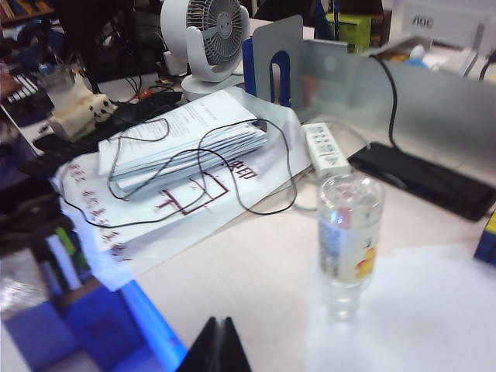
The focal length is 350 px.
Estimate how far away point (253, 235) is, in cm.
59.2
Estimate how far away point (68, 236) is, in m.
1.129
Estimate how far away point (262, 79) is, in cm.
81.7
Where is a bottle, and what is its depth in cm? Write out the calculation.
Pixel: (350, 198)
Edge pixels: (319, 246), (376, 246)
Apparent size = 376 - 319 = 57 px
Actual size ≈ 5.7 cm
Depth = focal length * actual size / apparent size = 350 * 5.7 / 57 = 35.0 cm
